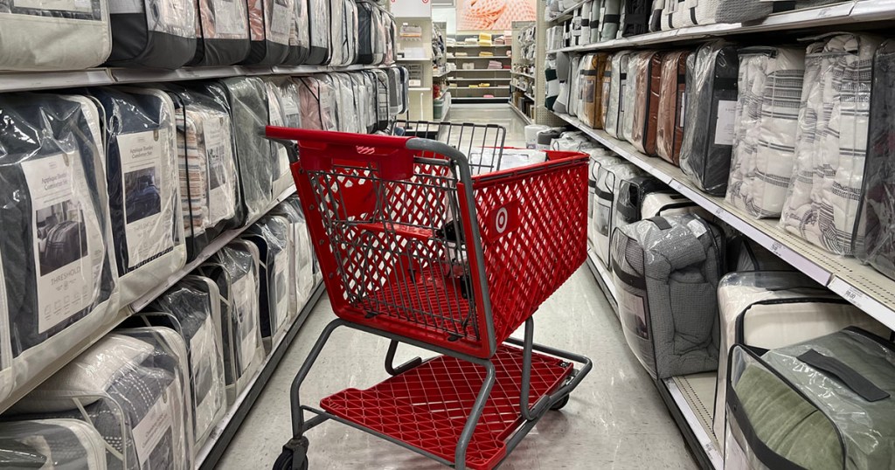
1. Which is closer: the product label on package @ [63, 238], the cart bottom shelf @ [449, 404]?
the product label on package
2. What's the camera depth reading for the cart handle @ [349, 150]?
224 cm
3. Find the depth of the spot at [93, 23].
186 cm
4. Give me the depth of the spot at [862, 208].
201 cm
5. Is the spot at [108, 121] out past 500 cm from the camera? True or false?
false
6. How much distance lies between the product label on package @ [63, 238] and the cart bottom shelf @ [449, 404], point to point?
137 cm
